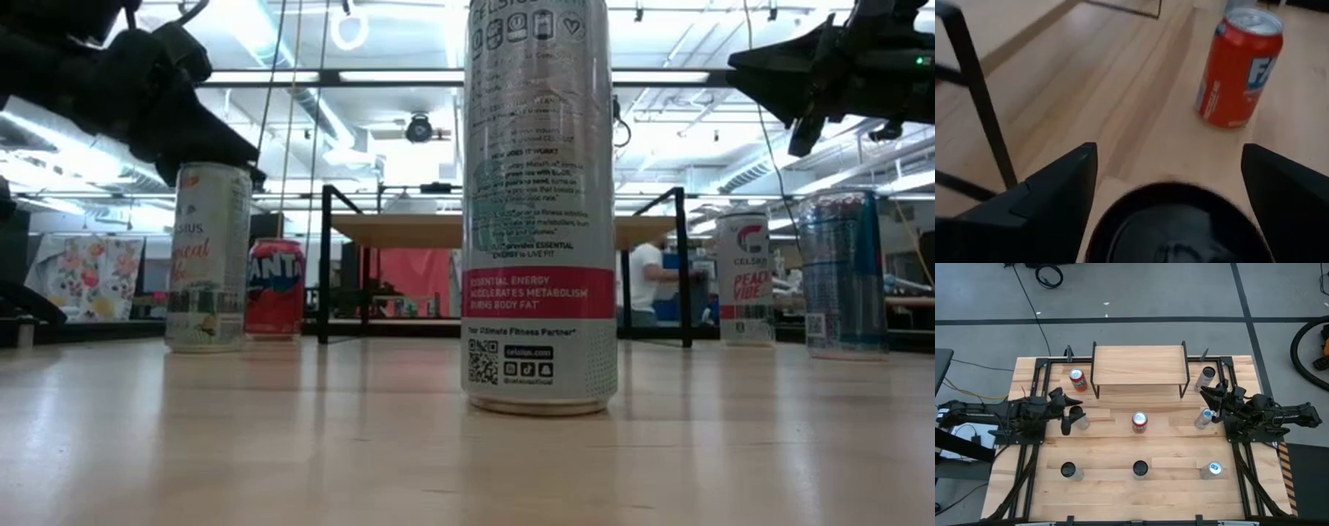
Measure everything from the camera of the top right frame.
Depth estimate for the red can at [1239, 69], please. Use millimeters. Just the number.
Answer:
294
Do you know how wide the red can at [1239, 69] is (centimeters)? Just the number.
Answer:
6.3
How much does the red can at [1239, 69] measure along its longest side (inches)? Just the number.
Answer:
5.1
